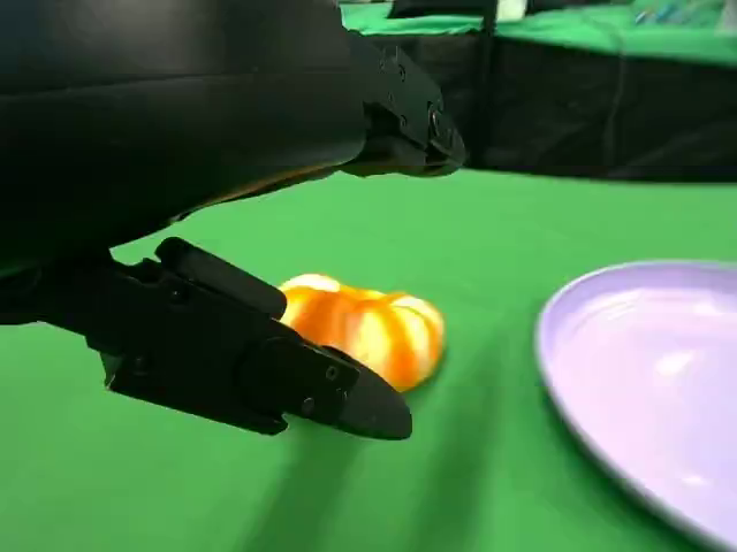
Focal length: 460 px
Of the surface at (x=613, y=171) and the plate seen at (x=650, y=375), the one in front from the camera's view is the plate seen at (x=650, y=375).
Seen from the camera, the surface at (x=305, y=308) lies at a depth of 21.3 cm.
As far as I can tell, the surface at (x=357, y=266) is 34.0 cm from the camera.
The depth offset of the surface at (x=624, y=186) relative to the surface at (x=195, y=464) is 22.8 cm.
The estimated depth of the surface at (x=207, y=60) from the camera is 6.3 cm.
Seen from the camera, the surface at (x=225, y=392) lies at a depth of 9.0 cm.
The distance separating the plate seen at (x=650, y=375) and the surface at (x=225, y=392) is roughly 22.3 cm.
In the real scene, the surface at (x=195, y=464) and the surface at (x=357, y=266) are separated by 17.8 cm, point to point.
